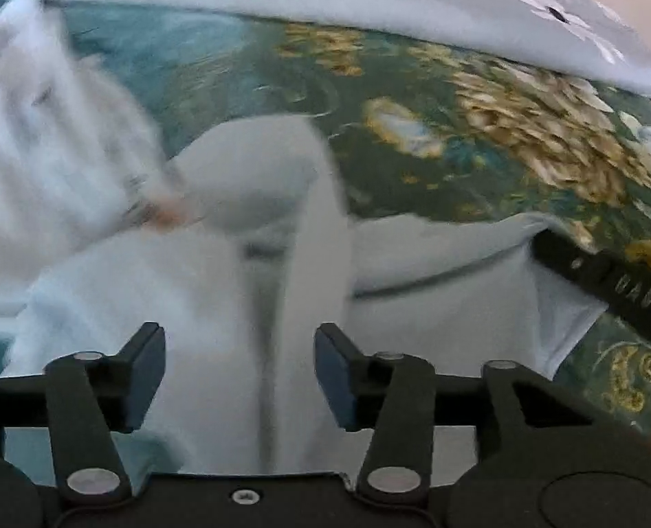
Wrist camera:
The estimated depth of the surface at (376, 134) from the camera is 41.3 cm.
The estimated depth of the surface at (531, 93) from the camera is 59.2 cm.
The estimated depth of the surface at (214, 121) from the camera is 36.2 cm.
